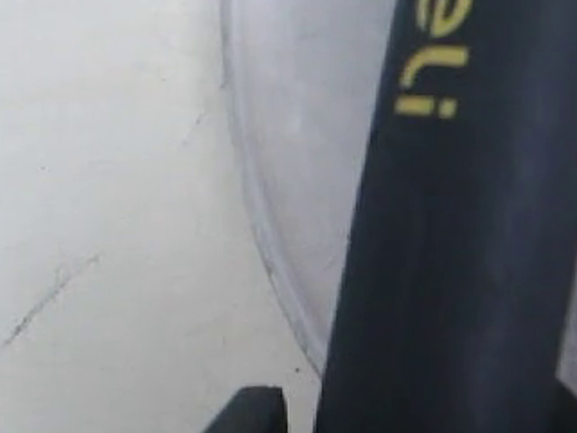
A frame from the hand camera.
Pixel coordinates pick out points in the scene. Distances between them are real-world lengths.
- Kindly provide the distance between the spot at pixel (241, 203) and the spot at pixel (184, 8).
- 5.4 centimetres.
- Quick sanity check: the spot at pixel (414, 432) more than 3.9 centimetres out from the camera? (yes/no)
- Yes.
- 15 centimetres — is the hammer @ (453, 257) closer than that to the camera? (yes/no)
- Yes.
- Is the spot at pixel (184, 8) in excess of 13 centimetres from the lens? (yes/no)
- Yes.
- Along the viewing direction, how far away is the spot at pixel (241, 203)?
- 19.9 centimetres.
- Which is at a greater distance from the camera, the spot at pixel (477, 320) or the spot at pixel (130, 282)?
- The spot at pixel (130, 282).
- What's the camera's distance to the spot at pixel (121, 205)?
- 23.8 centimetres.
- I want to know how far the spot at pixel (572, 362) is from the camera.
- 12.5 centimetres.
